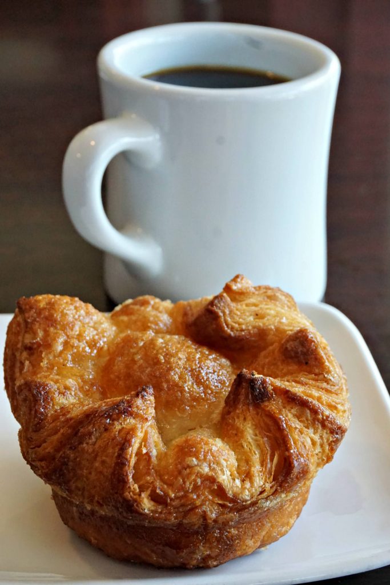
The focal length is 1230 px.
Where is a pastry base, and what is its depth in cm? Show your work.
Position in the image: (180, 535)
Endpoints: (70, 528), (289, 529)
Apparent span = √((289 - 70)² + (529 - 528)²) = 219 px
Actual span ≈ 5.8 cm
Distance = focal length × actual span / apparent span = 1230 × 5.8 / 219 = 32.6 cm
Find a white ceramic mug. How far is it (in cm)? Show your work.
Position in the image: (208, 163)
Endpoints: (119, 301), (281, 32)
Apparent span = √((281 - 119)² + (301 - 32)²) = 314 px
Actual span ≈ 10.8 cm
Distance = focal length × actual span / apparent span = 1230 × 10.8 / 314 = 42.3 cm
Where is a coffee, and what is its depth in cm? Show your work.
Position in the image: (216, 76)
Endpoints: (145, 75), (290, 80)
Apparent span = √((290 - 145)² + (80 - 75)²) = 145 px
Actual span ≈ 5.3 cm
Distance = focal length × actual span / apparent span = 1230 × 5.3 / 145 = 45.0 cm
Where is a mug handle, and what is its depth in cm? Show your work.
Position in the image: (89, 187)
Endpoints: (101, 121), (130, 272)
Apparent span = √((130 - 101)² + (272 - 121)²) = 154 px
Actual span ≈ 5.2 cm
Distance = focal length × actual span / apparent span = 1230 × 5.2 / 154 = 41.5 cm
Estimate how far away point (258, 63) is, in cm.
45.4
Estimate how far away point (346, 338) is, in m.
0.41
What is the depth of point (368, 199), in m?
0.53
